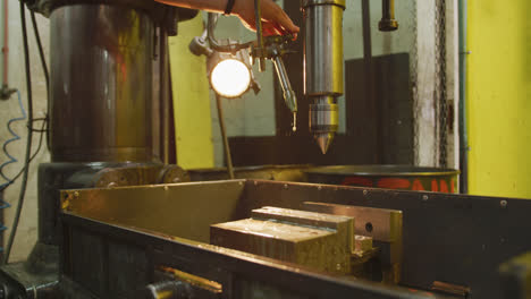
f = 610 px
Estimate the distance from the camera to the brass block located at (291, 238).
around 1.14 m

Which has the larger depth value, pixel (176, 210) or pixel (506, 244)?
pixel (176, 210)

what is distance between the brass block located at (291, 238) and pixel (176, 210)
around 0.61 m

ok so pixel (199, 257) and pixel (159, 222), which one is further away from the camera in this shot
pixel (159, 222)

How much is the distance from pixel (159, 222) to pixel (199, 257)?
around 0.58 m

